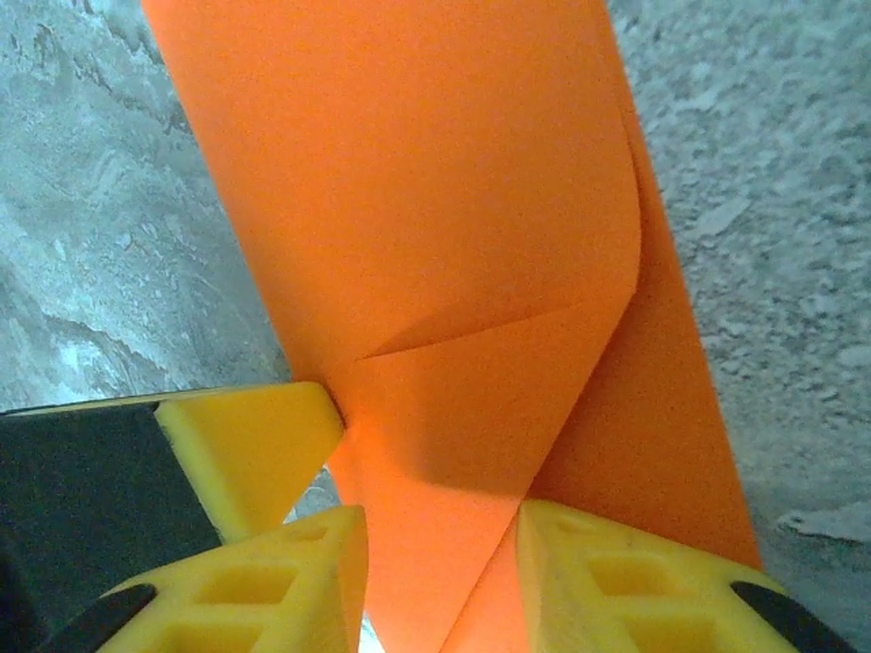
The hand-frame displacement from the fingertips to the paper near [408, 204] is 0.6 centimeters left, 5.2 centimeters up and 2.2 centimeters forward.
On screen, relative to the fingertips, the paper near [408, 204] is higher.
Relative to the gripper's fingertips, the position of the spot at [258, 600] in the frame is lower.
